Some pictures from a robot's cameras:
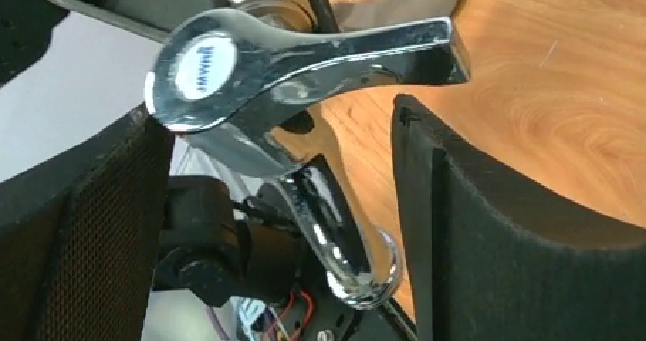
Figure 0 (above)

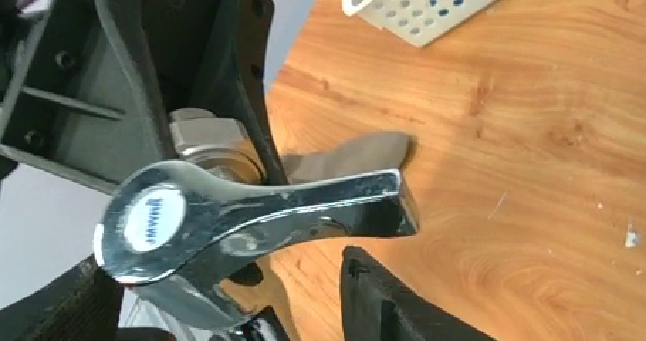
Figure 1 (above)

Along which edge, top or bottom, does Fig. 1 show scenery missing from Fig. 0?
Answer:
top
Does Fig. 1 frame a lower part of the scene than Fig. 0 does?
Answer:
no
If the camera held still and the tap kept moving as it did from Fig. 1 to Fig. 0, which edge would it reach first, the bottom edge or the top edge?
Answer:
the top edge
